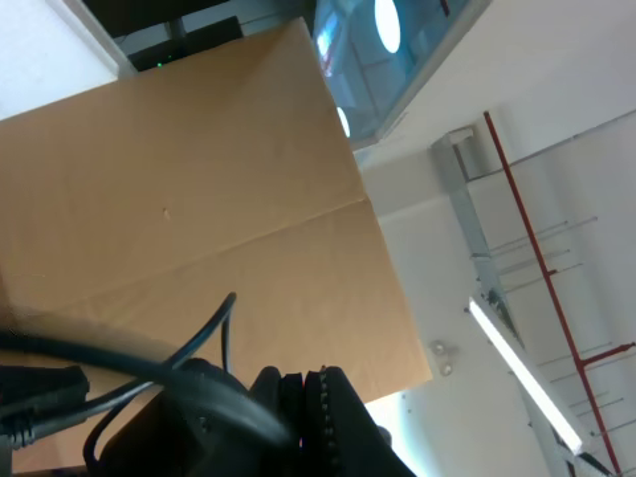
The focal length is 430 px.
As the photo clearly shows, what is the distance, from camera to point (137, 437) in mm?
186

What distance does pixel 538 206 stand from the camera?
329.4cm

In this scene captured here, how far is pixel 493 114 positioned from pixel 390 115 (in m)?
1.042

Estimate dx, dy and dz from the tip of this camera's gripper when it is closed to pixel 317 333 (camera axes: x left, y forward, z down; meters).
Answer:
(-0.002, 0.807, 0.164)

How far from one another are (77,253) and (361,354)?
62.6 cm

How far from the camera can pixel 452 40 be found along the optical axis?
140.9 centimetres

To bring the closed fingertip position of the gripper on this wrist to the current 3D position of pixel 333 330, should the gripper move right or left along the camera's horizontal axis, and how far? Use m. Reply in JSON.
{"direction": "right", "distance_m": 0.035}

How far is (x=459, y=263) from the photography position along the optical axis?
358.2 cm

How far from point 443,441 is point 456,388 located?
1.478 feet

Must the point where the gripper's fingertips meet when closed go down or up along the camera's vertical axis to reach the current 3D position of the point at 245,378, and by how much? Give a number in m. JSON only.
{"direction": "down", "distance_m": 0.257}

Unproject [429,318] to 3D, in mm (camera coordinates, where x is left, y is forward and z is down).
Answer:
(-915, 3572, 659)

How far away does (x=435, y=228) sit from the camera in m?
3.572

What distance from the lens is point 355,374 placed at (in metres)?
0.907

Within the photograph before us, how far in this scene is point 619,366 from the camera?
3.222m

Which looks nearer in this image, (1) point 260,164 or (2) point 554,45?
(1) point 260,164

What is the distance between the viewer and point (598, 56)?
1.963m

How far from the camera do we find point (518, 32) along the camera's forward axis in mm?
1448

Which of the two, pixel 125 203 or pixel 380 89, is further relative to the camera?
pixel 380 89

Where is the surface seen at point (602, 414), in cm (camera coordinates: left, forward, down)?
(-208.1, 320.0, 128.9)

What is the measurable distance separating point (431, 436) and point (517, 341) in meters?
1.088

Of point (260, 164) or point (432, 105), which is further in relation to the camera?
point (432, 105)

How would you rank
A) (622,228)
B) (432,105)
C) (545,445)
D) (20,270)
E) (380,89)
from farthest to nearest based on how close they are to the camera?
1. (545,445)
2. (622,228)
3. (380,89)
4. (432,105)
5. (20,270)

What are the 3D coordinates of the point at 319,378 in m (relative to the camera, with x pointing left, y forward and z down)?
(0.000, 0.084, 0.027)

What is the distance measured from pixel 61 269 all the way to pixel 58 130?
290mm

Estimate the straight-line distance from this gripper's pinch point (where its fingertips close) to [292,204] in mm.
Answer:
813

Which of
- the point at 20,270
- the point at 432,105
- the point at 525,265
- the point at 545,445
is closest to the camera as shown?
the point at 20,270

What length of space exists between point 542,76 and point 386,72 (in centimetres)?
82.1
